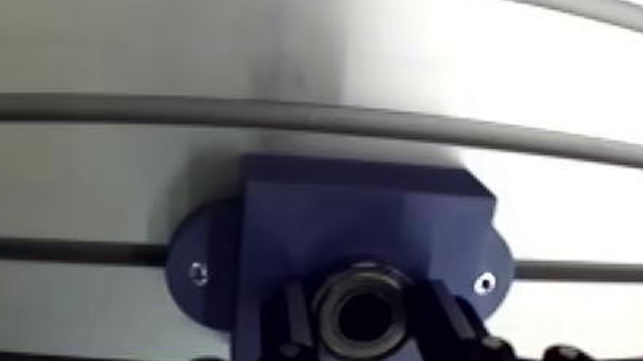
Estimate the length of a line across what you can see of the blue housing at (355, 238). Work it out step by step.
Physical size ≈ 10.6 cm
Endpoints: (165, 275), (494, 211)
Size in pixels = sqrt((494 - 165)^2 + (275 - 211)^2) = 335 px
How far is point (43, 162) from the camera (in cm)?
18.4
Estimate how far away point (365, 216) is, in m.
0.172
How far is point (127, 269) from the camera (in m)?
0.205
